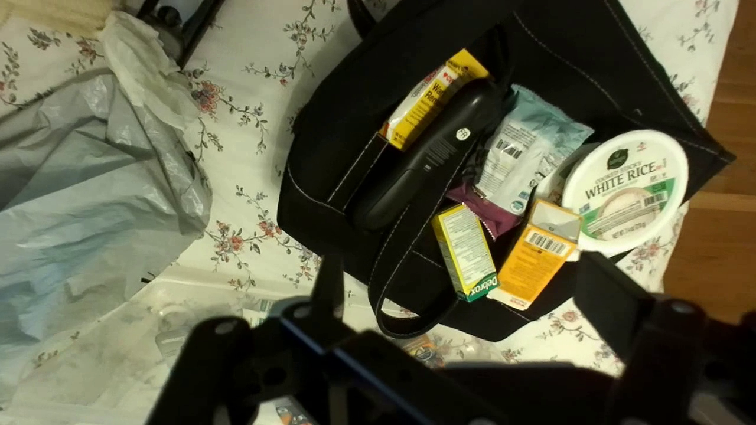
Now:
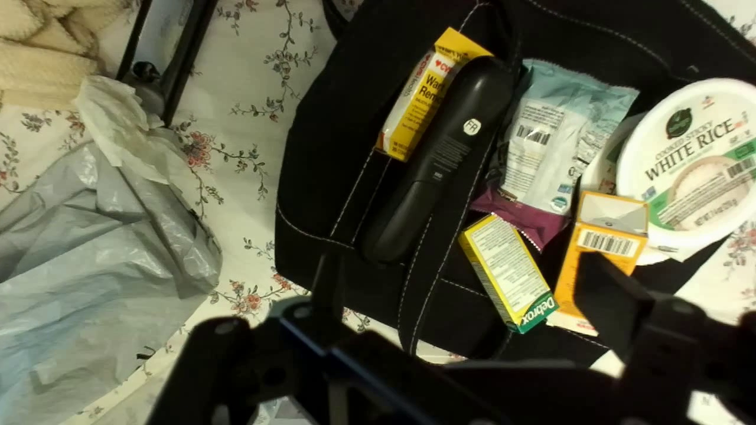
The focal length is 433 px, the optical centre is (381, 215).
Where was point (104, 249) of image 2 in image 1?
[119, 182]
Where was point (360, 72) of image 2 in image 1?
[382, 72]
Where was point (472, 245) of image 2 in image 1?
[443, 227]
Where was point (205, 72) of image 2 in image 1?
[225, 27]
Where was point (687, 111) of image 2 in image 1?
[625, 151]
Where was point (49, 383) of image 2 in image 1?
[77, 295]
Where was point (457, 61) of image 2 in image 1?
[460, 74]
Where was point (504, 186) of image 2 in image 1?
[478, 185]
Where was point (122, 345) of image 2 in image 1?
[132, 268]
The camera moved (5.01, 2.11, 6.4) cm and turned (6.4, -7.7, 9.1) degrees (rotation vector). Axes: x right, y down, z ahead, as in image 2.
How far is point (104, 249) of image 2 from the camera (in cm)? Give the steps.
Match in image 1: (119, 182)
Lens distortion: small
With the camera's turn undone = (119, 182) rotated by (-6.4, 7.7, -9.1) degrees = (194, 266)
Disparity in x = 194 - 104 = 90 px
Pixels from centre = 194 - 381 = -187 px
Depth = (focal length · move right - pixels from centre · move ahead) / disparity = (433 · 5.01 - (-187) · 6.4) / 90 = (2169.33 - (-1196.8)) / 90 = 3366.13 / 90 = 37.4 cm
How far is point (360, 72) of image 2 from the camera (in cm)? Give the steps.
Match in image 1: (382, 72)
Lens distortion: small
With the camera's turn undone = (382, 72) rotated by (-6.4, 7.7, -9.1) degrees = (421, 120)
Disparity in x = 421 - 360 = 61 px
Pixels from centre = 421 - 381 = 40 px
Depth = (focal length · move right - pixels from centre · move ahead) / disparity = (433 · 5.01 - 40 · 6.4) / 61 = (2169.33 - 256) / 61 = 1913.33 / 61 = 31.4 cm
